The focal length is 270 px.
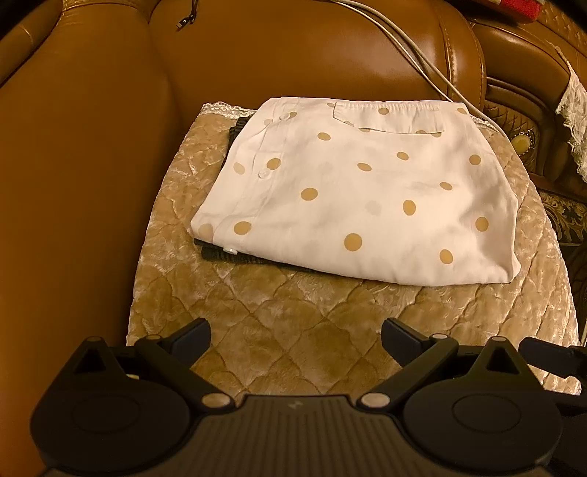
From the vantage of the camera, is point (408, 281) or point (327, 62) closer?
point (408, 281)

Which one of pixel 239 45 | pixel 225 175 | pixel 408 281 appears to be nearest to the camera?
pixel 408 281

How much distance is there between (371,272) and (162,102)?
0.350 meters

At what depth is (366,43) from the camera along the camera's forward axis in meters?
0.286

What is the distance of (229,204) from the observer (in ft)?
0.716

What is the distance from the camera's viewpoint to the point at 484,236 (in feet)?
0.641

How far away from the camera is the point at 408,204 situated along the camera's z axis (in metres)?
0.202

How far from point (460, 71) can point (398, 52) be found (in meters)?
0.117

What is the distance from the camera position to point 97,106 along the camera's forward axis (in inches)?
7.85

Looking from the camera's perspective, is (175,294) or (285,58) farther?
(285,58)

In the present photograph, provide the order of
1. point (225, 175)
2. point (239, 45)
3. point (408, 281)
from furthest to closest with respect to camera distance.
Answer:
point (239, 45) > point (225, 175) > point (408, 281)

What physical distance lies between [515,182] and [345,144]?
22.5 centimetres

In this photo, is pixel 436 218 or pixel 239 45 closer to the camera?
pixel 436 218

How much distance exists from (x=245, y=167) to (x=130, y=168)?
0.138 meters

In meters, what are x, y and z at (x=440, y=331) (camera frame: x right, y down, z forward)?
(0.117, 0.063, 0.193)

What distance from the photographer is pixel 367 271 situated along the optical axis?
19.4cm

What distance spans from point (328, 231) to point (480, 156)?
0.185 m

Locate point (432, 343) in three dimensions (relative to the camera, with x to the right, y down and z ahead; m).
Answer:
(0.054, 0.035, 0.094)

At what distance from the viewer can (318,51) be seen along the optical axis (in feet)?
0.979

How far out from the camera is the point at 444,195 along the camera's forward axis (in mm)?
212

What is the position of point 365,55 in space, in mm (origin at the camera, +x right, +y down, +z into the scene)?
(98, -278, 295)

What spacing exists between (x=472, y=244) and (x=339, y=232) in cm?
12.1

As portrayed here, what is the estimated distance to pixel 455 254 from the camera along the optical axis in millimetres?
193
